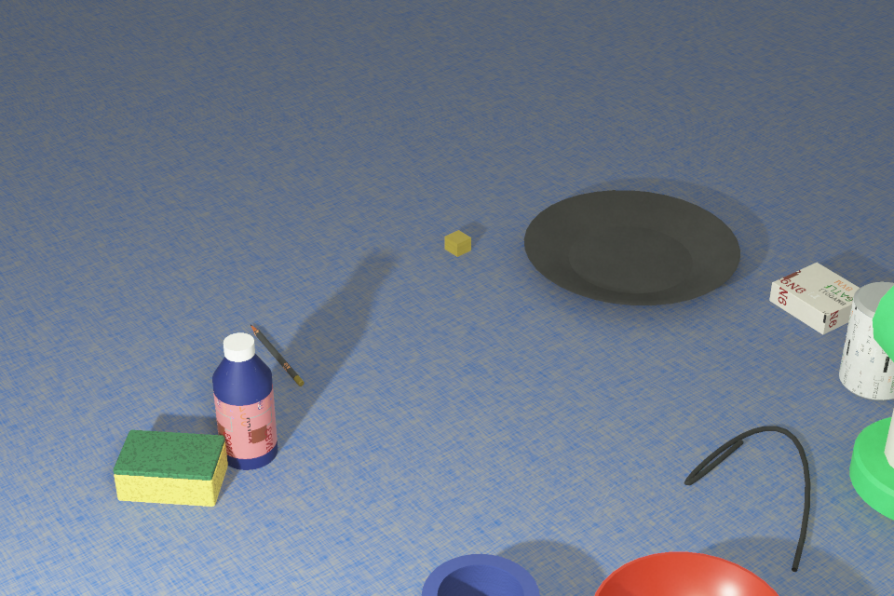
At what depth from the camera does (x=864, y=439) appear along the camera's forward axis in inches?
58.74

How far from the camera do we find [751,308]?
174.2cm

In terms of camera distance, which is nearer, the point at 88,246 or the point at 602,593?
the point at 602,593

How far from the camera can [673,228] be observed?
1873 millimetres

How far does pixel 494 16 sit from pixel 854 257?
33.05 inches

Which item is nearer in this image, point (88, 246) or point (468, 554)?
point (468, 554)

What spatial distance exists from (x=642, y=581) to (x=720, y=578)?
7.0 centimetres

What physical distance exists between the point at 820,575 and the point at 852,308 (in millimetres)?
321

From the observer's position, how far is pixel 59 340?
1688mm

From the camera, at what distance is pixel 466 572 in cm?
133.0

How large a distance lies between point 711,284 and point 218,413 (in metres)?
0.615

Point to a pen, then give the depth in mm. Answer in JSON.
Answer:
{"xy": [277, 357], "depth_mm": 1651}

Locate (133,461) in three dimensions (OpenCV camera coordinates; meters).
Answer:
(-0.306, 0.160, 1.454)

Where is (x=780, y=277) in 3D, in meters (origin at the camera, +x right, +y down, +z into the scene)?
(0.403, -0.024, 1.795)

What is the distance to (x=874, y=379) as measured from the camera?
1.579m

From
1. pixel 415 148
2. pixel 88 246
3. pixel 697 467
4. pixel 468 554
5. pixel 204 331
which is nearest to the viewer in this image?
pixel 468 554

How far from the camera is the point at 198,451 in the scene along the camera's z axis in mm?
1467

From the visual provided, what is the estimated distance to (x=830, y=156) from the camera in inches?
80.44
